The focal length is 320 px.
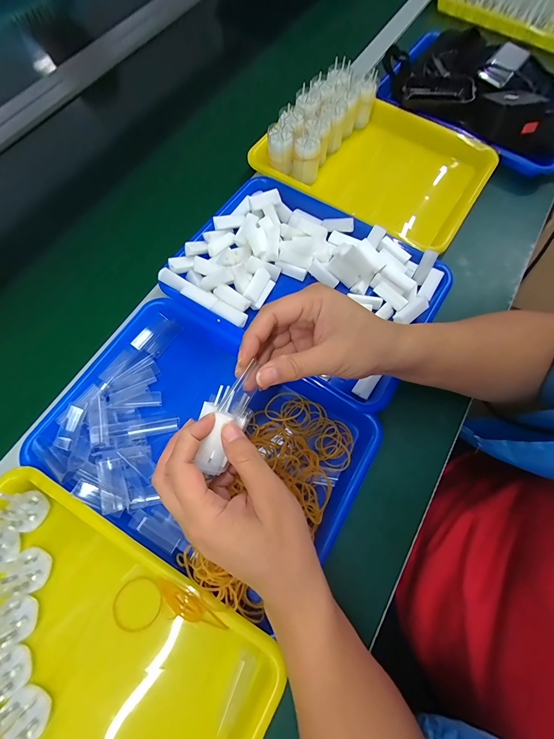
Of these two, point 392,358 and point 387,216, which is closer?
point 392,358

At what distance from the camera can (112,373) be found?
1.248ft

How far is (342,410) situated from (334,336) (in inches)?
5.23

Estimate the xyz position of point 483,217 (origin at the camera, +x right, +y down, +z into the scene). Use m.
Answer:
(0.318, -0.234, 0.491)

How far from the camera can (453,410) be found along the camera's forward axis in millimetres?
385

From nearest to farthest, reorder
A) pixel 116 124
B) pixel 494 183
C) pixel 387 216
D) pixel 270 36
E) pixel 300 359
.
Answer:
pixel 300 359, pixel 494 183, pixel 387 216, pixel 270 36, pixel 116 124

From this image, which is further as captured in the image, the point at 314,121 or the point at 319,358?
the point at 314,121

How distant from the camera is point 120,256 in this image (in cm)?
114.3

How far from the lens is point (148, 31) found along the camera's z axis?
95.2 cm

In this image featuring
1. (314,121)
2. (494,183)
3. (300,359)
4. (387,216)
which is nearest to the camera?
(300,359)

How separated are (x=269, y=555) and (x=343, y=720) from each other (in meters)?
0.126

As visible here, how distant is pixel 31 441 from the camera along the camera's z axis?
0.339 meters

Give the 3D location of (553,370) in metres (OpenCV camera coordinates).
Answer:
(0.292, 0.001, 0.337)

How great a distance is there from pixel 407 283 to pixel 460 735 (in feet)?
1.426

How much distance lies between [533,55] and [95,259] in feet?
4.099

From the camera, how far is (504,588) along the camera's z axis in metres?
0.284

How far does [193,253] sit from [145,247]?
2.668 feet

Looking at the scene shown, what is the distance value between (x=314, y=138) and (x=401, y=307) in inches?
10.76

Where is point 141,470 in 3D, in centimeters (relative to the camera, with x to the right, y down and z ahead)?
(-14.7, 10.9, 34.5)

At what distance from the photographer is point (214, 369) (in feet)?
1.283

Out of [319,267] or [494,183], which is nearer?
[319,267]

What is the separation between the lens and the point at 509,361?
12.46 inches

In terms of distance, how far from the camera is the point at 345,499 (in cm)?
35.2
